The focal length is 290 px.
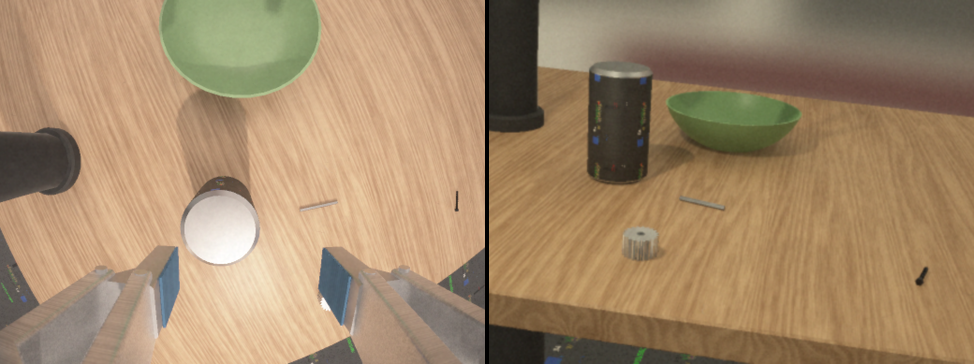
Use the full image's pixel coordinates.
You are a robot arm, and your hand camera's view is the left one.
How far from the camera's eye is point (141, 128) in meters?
0.342

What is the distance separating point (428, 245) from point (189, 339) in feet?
1.235

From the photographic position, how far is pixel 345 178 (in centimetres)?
35.8

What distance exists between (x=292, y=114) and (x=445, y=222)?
0.289 metres

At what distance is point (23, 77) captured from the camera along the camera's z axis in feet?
1.069

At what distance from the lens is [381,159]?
1.170ft

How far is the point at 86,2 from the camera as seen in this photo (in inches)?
12.48

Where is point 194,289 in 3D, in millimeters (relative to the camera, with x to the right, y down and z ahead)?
(-63, 143, 369)

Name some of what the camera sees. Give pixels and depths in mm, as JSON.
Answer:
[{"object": "bowl", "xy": [240, 26], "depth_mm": 327}, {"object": "can", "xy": [221, 222], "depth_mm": 234}]

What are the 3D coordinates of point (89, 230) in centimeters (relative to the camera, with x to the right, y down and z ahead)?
(-20.5, 6.7, 35.5)

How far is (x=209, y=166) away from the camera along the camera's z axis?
1.150ft

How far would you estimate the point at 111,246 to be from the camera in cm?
35.9

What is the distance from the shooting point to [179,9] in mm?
298
